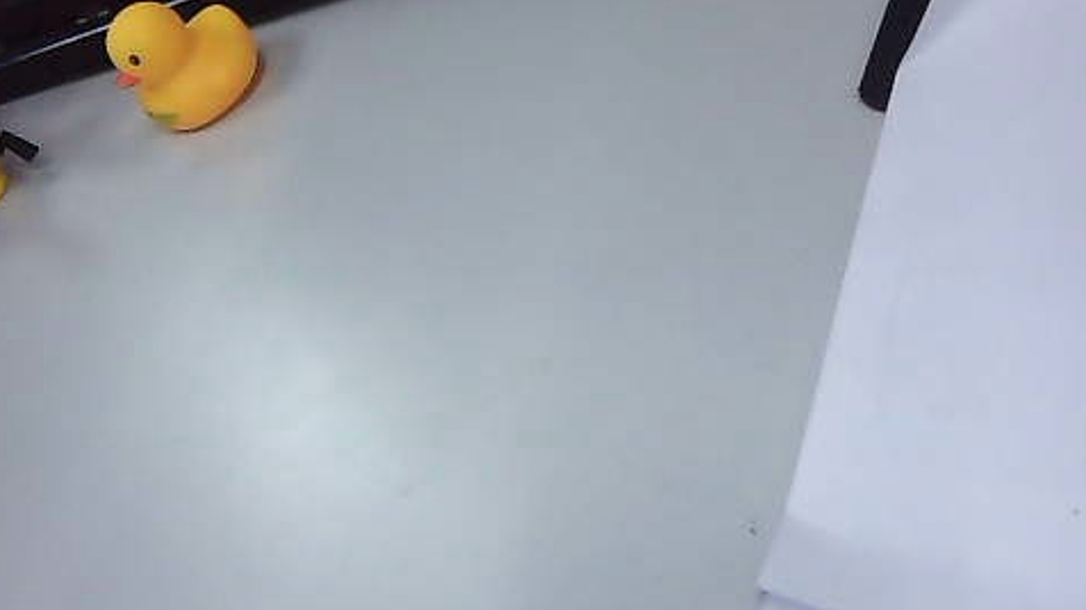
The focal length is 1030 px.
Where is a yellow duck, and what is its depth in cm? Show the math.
Position in the image: (187, 58)
Opposite edges: (135, 91), (237, 15)
Size in the image = sqrt((237 - 135)**2 + (91 - 15)**2) = 127 px
True size ~ 4.5 cm
Distance = focal length * true size / size in the image = 1030 * 4.5 / 127 = 36.5 cm
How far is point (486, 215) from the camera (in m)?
0.291
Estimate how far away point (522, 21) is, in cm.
35.1
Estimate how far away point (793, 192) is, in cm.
25.6
